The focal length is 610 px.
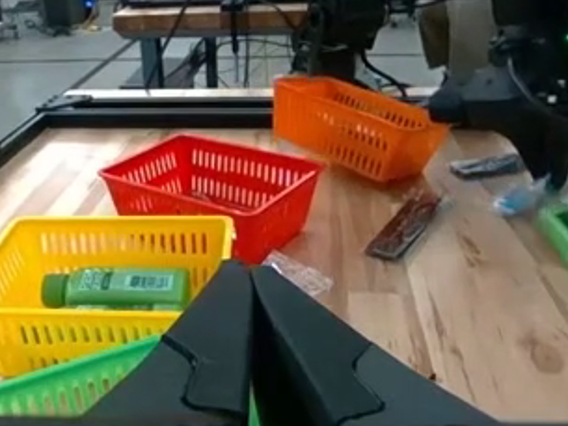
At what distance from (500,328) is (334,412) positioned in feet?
1.433

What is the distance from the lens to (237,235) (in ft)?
1.669

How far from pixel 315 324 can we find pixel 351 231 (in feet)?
1.734

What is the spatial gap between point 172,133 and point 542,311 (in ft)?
1.933

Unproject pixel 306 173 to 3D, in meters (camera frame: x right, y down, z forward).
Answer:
(0.019, -0.038, 0.596)

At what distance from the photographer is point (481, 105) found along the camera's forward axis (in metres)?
0.546

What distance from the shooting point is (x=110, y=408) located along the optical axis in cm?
5.8

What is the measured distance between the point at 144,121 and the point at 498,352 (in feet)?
2.164

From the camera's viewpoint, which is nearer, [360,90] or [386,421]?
[386,421]

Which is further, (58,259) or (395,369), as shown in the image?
(58,259)

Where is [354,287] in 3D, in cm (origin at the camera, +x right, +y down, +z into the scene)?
(5.6, 6.2, 51.6)

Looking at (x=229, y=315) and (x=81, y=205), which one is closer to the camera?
(x=229, y=315)

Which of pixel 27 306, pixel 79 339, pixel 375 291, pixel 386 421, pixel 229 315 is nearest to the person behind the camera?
pixel 386 421

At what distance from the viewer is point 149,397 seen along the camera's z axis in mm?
60

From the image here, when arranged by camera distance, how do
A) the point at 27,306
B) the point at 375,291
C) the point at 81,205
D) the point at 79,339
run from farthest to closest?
1. the point at 81,205
2. the point at 375,291
3. the point at 27,306
4. the point at 79,339

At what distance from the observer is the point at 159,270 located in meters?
0.472

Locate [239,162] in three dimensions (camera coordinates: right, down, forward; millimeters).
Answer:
(-49, -53, 639)

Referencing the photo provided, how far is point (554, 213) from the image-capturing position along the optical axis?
579 millimetres

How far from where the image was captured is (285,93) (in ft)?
2.520

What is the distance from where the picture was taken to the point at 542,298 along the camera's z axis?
504 millimetres

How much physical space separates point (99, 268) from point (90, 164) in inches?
13.81

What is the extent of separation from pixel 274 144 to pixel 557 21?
1.334ft

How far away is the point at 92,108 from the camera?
0.963 meters
